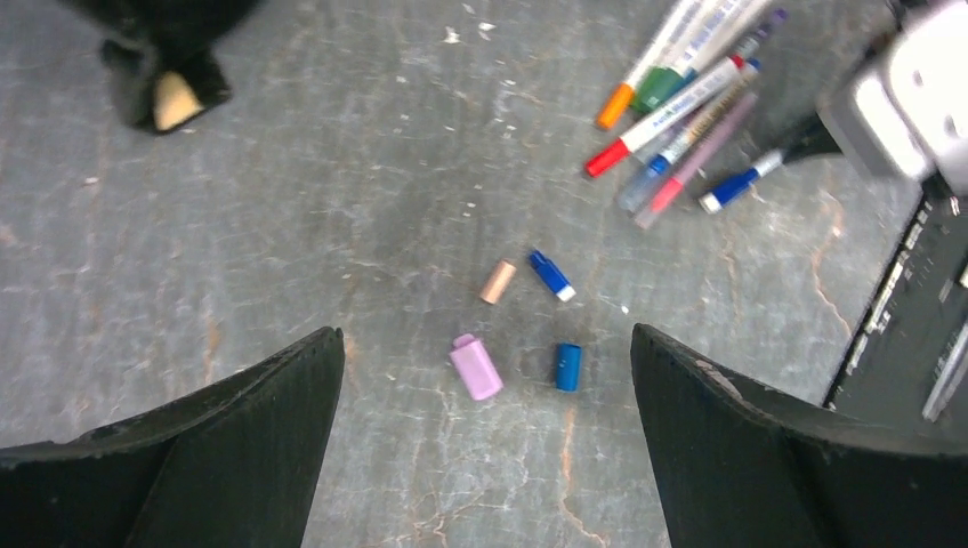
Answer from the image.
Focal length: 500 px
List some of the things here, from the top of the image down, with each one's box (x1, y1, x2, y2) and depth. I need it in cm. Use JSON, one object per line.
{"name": "orange marker", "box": [597, 0, 704, 129], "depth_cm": 33.2}
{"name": "green marker", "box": [632, 0, 752, 113], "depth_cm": 32.8}
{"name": "pink marker", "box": [586, 56, 745, 177], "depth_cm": 32.6}
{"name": "orange marker cap", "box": [597, 82, 635, 129], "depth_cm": 33.5}
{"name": "pink marker", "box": [635, 92, 758, 229], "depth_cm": 33.8}
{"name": "blue marker cap", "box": [700, 168, 760, 213], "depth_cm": 33.6}
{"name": "blue marker cap", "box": [530, 250, 576, 301], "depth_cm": 34.1}
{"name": "pink marker cap", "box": [450, 333, 503, 401], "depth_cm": 33.8}
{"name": "blue marker cap", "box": [556, 344, 582, 393], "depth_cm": 34.1}

